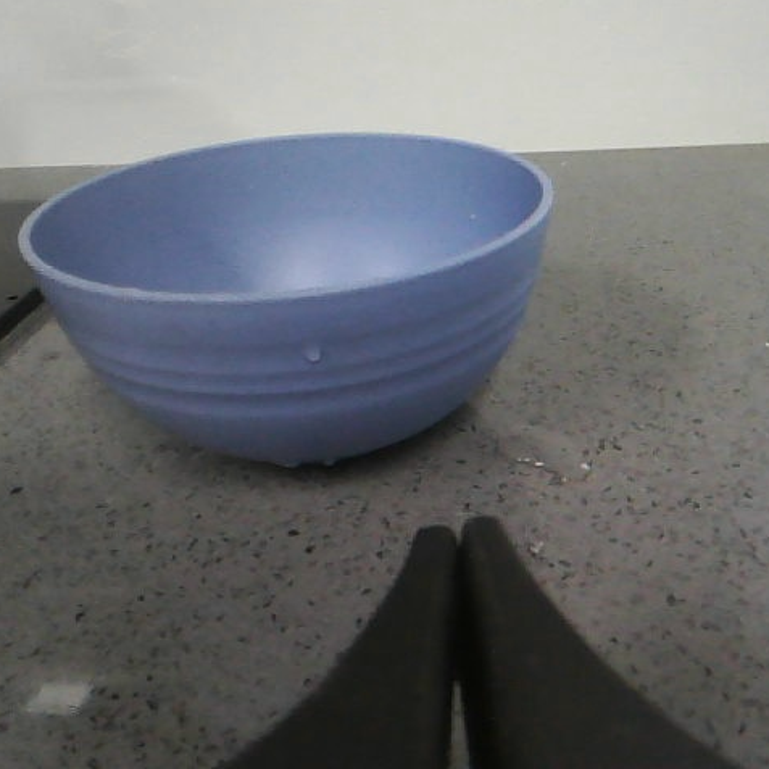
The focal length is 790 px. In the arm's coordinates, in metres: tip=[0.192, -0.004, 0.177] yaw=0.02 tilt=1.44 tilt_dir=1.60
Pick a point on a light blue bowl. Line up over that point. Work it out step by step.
Light blue bowl: at (297, 300)
Where the gripper would land: below the image
Gap right in the image ≈ -0.034 m
Gap up in the image ≈ 0.069 m
Image right, in the arm's axes = (cos(yaw), sin(yaw)) = (cos(0.02), sin(0.02)) = (1.000, 0.020)
Image up, in the arm's axes = (-sin(yaw), cos(yaw)) = (-0.020, 1.000)
Move = gap right × image right + gap up × image up = -0.034 × (1.000, 0.020) + 0.069 × (-0.020, 1.000) = (-0.035, 0.068) m
Goal = tip + move = (0.192, -0.004) + (-0.035, 0.068) = (0.157, 0.064) m
Distance to move = √((-0.035)² + 0.068²) = 0.076 m
Lined up before the move (within 0.02 m)? 0.076 ≥ 0.02, so no
